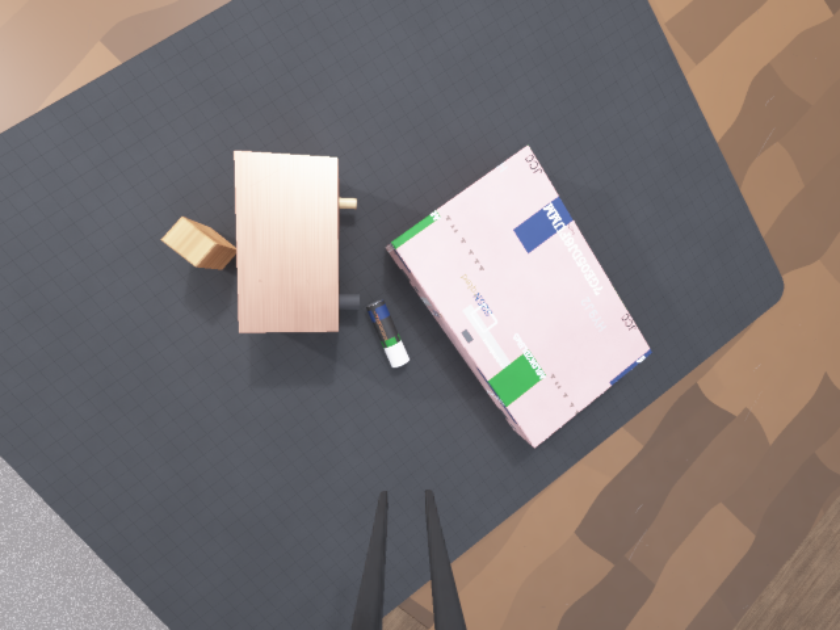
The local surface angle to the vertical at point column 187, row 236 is 90 degrees.
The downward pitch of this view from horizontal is 78 degrees.
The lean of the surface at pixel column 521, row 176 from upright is 90 degrees.
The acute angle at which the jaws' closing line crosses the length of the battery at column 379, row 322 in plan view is 68 degrees.
